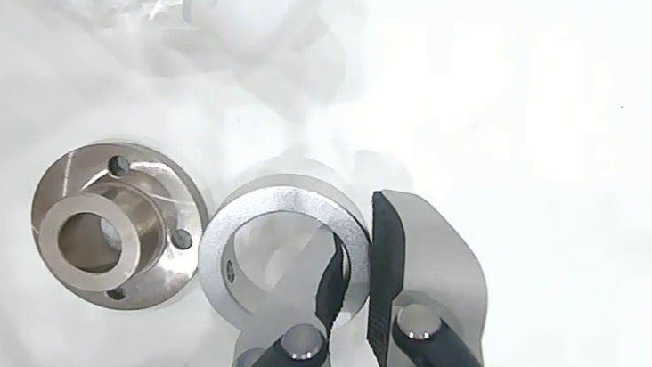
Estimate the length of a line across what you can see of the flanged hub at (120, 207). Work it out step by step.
Real size ~ 5.7 cm
Edge pixels: (99, 305), (134, 144)
Size in pixels = sqrt((134 - 99)**2 + (305 - 144)**2) = 165 px
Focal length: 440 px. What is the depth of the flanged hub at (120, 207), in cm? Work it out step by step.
Depth = focal length * real size / size in pixels = 440 * 5.7 / 165 = 15.2 cm
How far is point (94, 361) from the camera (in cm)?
16.3
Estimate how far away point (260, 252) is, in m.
0.156
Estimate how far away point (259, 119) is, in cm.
14.6
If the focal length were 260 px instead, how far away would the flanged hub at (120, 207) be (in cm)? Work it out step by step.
Depth = focal length * real size / size in pixels = 260 * 5.7 / 165 = 9.0 cm
